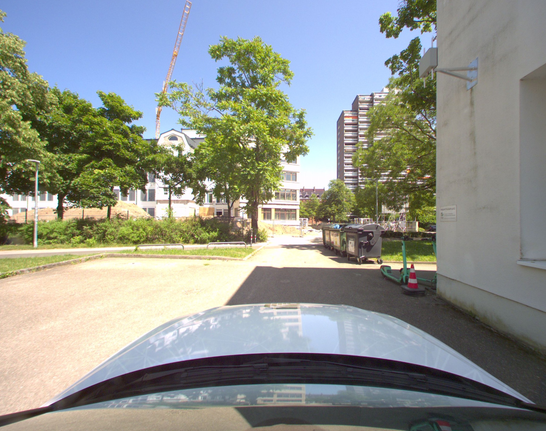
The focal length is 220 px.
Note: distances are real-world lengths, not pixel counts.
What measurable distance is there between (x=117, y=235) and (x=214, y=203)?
35.4m

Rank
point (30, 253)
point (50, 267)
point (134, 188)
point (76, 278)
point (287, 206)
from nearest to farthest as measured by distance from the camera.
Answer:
point (76, 278) → point (50, 267) → point (30, 253) → point (134, 188) → point (287, 206)

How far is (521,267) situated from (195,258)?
8563 mm

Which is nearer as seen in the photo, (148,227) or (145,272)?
(145,272)

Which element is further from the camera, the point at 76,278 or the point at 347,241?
the point at 347,241

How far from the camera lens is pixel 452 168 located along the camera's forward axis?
3.84 metres

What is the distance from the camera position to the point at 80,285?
5.59m

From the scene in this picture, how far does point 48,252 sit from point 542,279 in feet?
55.8

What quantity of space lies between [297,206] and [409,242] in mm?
42623

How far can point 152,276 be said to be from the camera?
638cm

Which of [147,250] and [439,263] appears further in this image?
[147,250]

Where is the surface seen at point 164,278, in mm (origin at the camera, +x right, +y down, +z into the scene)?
(-2996, 1743, 6168)

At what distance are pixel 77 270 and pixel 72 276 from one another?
3.28 feet

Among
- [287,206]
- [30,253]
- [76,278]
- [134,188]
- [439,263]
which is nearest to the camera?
[439,263]

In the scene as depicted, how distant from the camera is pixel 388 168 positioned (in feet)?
48.5

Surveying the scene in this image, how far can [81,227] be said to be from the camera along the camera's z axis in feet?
45.5

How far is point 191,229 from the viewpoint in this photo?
1487 centimetres

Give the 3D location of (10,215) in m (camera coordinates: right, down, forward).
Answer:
(-14.95, 0.03, 13.01)

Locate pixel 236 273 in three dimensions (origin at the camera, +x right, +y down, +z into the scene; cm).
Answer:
(-110, 177, 673)

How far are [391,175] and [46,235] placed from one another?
25919mm

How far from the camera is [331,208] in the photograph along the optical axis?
54885 mm

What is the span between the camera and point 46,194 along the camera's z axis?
15.4 meters

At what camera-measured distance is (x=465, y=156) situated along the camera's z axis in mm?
3548
